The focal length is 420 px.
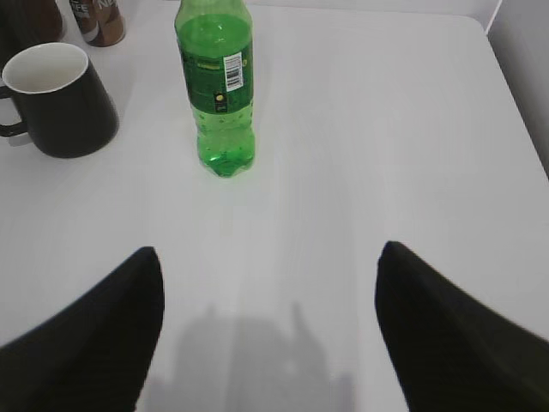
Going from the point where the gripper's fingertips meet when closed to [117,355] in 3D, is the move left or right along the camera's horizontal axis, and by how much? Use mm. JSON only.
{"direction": "left", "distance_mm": 32}

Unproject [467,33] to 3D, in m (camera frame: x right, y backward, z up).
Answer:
(0.262, -0.581, 0.214)

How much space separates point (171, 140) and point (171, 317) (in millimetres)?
195

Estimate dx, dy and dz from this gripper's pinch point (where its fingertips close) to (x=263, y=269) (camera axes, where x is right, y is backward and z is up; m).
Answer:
(-0.010, -0.246, -0.043)

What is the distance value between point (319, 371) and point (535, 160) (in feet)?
1.056

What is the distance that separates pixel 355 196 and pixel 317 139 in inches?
3.28

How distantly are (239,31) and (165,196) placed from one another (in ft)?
0.584

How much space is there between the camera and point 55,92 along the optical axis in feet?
1.212

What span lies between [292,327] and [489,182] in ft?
0.826

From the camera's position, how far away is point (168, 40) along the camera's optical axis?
1.827ft

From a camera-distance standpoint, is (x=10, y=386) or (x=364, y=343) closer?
(x=10, y=386)

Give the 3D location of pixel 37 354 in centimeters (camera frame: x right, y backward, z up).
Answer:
(-4.0, -7.1, -2.7)

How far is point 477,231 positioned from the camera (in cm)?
39.5

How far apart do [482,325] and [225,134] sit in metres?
0.325

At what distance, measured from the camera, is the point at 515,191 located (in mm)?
423

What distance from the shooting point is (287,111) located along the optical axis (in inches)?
19.09

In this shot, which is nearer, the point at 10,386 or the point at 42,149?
the point at 10,386

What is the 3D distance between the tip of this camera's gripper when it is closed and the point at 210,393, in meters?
0.229

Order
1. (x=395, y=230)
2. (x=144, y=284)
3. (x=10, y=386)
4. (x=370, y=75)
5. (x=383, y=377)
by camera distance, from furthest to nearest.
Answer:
(x=370, y=75) > (x=395, y=230) > (x=383, y=377) > (x=144, y=284) > (x=10, y=386)

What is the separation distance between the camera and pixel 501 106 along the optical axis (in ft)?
1.629

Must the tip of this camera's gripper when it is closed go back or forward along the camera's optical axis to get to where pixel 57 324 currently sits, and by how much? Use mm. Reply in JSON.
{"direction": "back", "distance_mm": 40}

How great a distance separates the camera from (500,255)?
381mm

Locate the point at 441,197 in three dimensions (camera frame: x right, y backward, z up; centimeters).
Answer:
(16.2, -41.6, -0.7)

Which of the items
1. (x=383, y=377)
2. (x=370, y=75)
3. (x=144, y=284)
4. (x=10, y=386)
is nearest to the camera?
(x=10, y=386)

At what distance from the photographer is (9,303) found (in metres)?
0.346

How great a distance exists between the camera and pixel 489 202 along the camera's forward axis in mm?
415

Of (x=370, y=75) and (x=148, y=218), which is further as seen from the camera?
(x=370, y=75)
